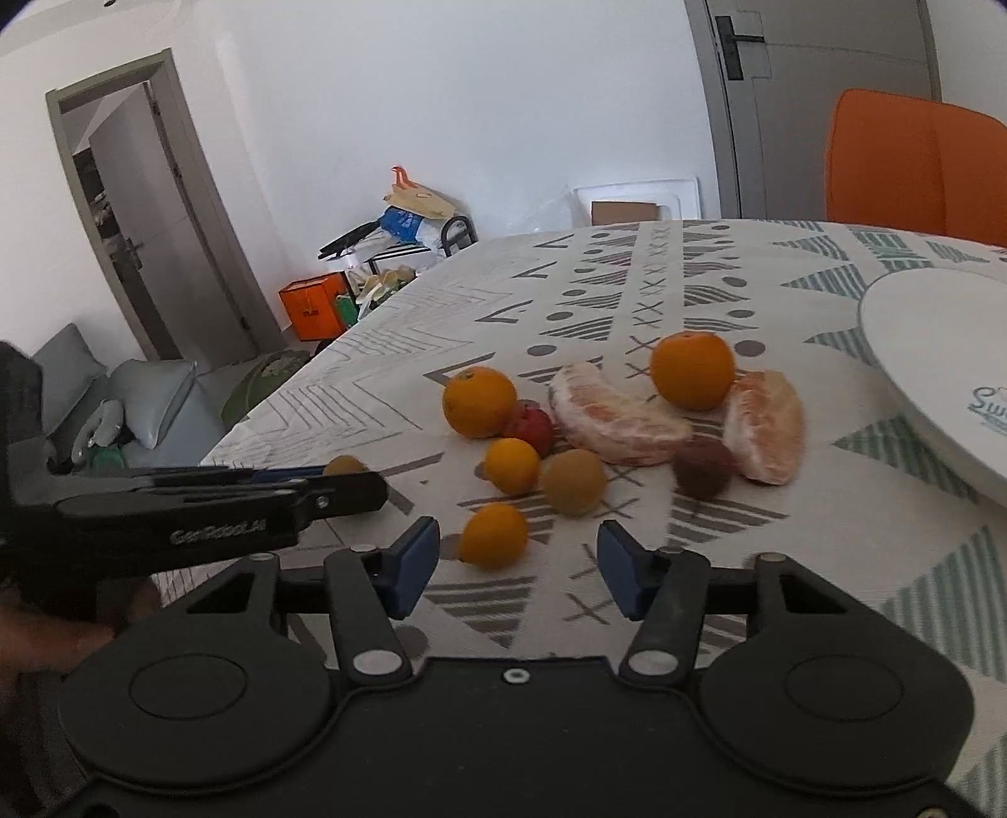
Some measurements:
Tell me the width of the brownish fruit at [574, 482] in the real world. 0.027 m.
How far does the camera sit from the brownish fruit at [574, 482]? 0.181 m.
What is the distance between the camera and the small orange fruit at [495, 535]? 0.170 m.
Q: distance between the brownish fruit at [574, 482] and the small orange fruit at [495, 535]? 0.037 m.
